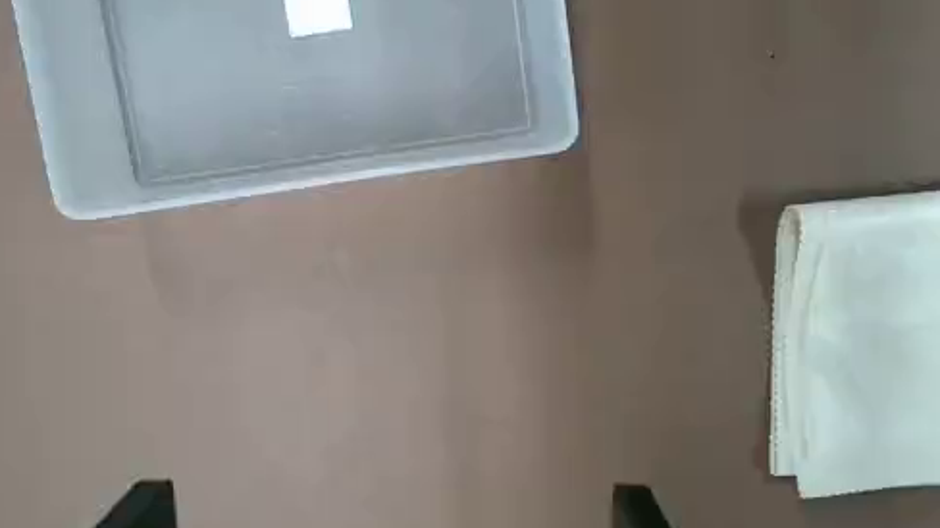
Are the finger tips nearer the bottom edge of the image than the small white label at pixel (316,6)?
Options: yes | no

yes

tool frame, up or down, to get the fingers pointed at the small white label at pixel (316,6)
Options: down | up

up

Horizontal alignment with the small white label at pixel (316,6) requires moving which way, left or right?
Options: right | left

left

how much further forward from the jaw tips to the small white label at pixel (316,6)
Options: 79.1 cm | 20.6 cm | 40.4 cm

40.4 cm

